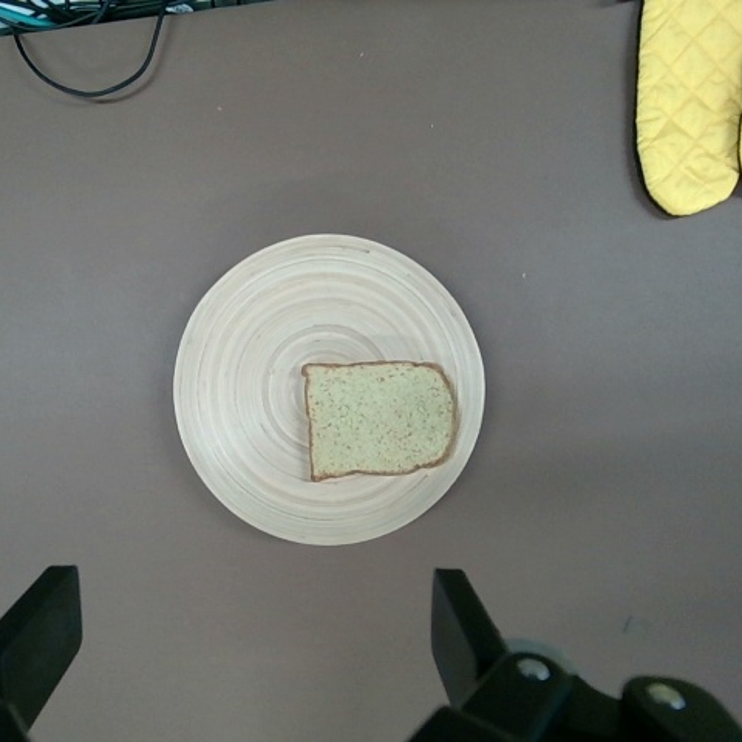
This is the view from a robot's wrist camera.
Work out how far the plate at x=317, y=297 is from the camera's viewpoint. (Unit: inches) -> 23.7 inches.
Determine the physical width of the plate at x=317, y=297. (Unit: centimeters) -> 30.7 centimeters.
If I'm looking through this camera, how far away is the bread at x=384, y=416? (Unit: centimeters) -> 58.3 centimeters.
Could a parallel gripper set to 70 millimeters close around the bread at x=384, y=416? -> No.
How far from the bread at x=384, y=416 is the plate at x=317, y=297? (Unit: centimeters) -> 13.6 centimeters.
